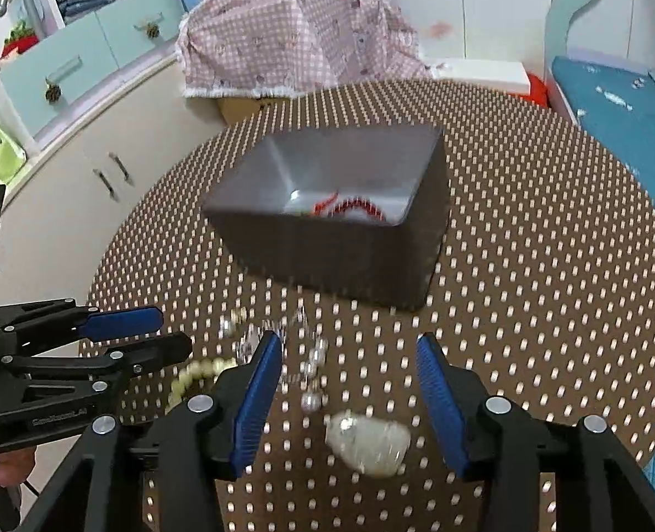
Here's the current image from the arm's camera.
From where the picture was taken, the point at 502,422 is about 2.6 inches away.
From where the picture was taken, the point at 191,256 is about 11.5 inches away.
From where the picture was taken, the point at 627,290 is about 6.5 inches away.
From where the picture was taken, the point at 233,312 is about 9.4 inches away.
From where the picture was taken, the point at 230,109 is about 44.3 inches away.
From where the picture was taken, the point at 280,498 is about 6.0 inches away.
